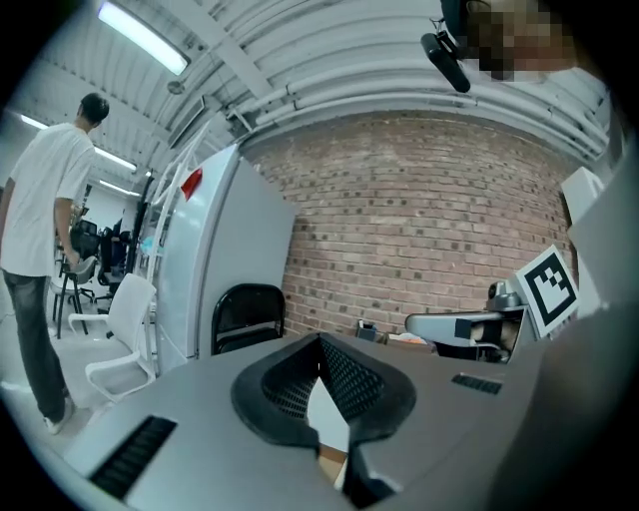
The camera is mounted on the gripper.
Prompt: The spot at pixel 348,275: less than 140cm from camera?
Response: yes

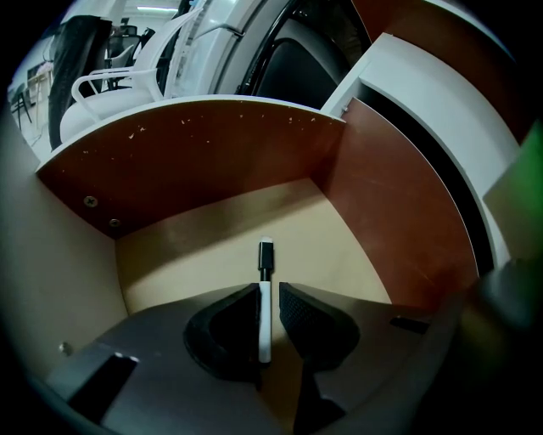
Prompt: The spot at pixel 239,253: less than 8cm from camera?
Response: no

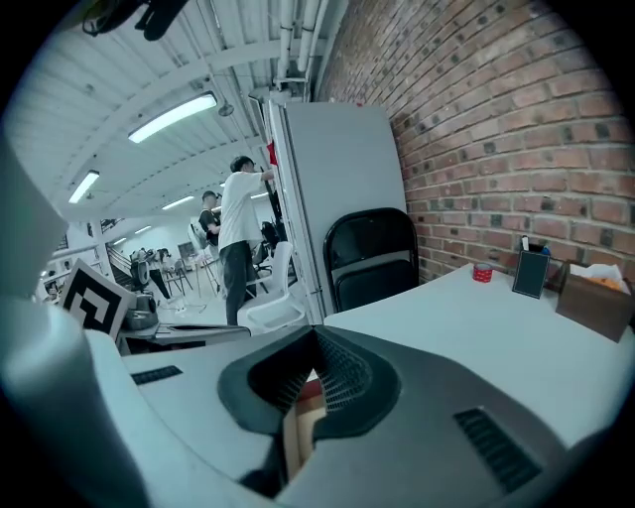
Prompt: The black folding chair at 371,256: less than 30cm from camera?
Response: no

